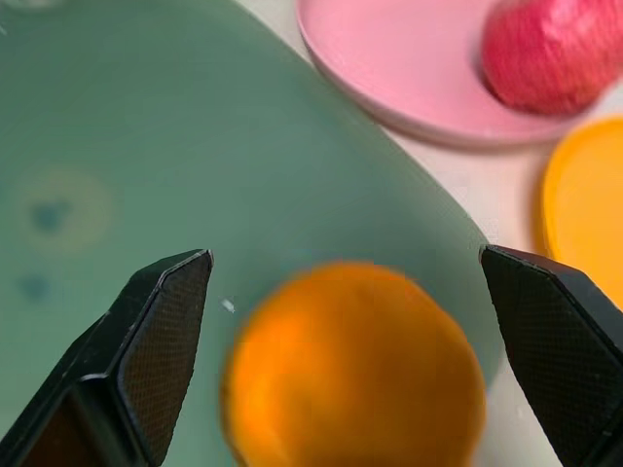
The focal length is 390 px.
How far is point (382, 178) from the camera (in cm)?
18.8
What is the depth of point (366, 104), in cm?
20.6
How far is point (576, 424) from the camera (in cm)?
6.6
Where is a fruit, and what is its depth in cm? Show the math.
Location: (302, 378)
Edges: (227, 364), (477, 364)
Span in pixels = 477 − 227 = 250 px
True span ≈ 6.2 cm
Depth = focal length × true span ÷ span in pixels = 390 × 6.2 ÷ 250 = 9.7 cm
